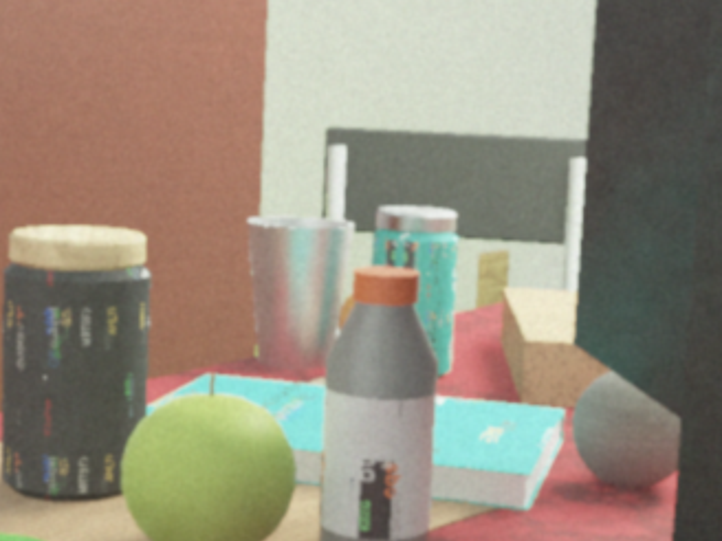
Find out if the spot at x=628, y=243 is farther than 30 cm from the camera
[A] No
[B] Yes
[B] Yes
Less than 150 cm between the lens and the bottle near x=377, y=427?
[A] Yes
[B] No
[A] Yes
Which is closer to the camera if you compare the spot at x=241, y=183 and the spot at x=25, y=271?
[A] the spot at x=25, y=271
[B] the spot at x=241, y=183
[A] the spot at x=25, y=271
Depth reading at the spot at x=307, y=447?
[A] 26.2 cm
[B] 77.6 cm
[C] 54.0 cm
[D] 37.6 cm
[B] 77.6 cm
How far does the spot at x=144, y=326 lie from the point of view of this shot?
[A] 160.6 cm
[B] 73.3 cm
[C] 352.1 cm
[B] 73.3 cm
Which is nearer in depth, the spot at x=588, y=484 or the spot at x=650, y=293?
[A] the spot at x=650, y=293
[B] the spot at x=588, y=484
[A] the spot at x=650, y=293
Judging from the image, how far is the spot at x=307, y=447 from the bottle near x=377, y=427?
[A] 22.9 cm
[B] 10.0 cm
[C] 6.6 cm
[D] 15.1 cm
[D] 15.1 cm
